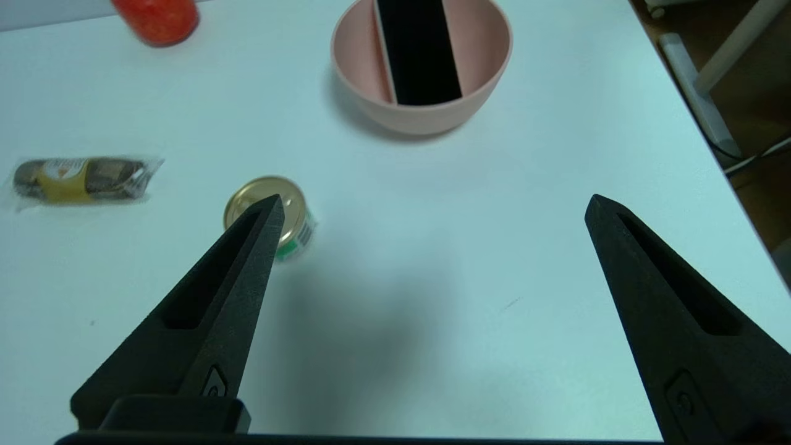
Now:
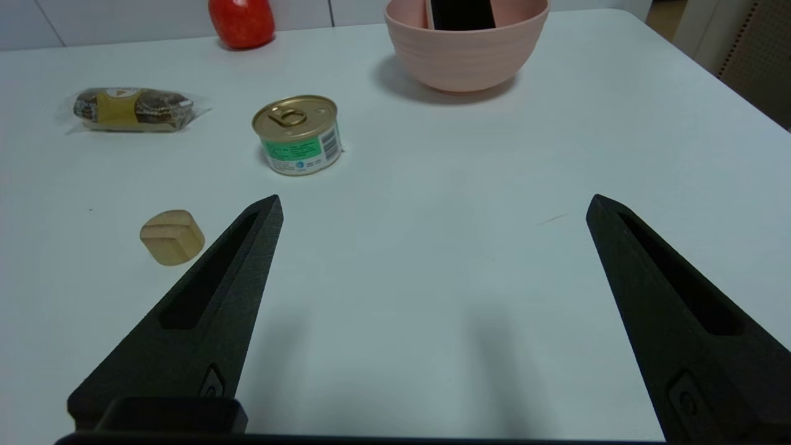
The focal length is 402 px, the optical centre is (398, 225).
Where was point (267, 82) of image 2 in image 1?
[211, 109]
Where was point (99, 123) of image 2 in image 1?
[48, 201]
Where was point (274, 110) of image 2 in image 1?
[240, 202]
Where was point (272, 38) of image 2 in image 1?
[196, 23]
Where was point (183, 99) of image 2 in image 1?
[134, 167]
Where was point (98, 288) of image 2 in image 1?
hidden
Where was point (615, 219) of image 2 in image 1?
on the gripper
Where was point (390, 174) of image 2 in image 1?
[364, 252]
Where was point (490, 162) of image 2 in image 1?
[455, 229]
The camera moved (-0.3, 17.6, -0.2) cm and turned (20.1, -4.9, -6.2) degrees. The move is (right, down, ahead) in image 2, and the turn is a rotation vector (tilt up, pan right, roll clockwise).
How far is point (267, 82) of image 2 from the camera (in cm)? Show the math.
In image 1: (211, 109)
Lens distortion: small
Without the rotation = (211, 109) rotated by (-20.1, 4.9, 6.2) degrees = (264, 238)
Shift in y = 238 − 82 = 156 px
Pixels from centre = 238 − 225 = 13 px
Depth = (focal length × move down − pixels from centre × move ahead) / shift = (402 × 17.6 − 13 × (-0.2)) / 156 = (7075.2 − (-2.6)) / 156 = 7077.8 / 156 = 45.4 cm
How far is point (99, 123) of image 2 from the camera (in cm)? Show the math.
In image 1: (48, 201)
Lens distortion: small
Without the rotation = (48, 201) rotated by (-20.1, 4.9, 6.2) degrees = (94, 307)
Shift in y = 307 − 123 = 184 px
Pixels from centre = 307 − 225 = 82 px
Depth = (focal length × move down − pixels from centre × move ahead) / shift = (402 × 17.6 − 82 × (-0.2)) / 184 = (7075.2 − (-16.4)) / 184 = 7091.6 / 184 = 38.5 cm
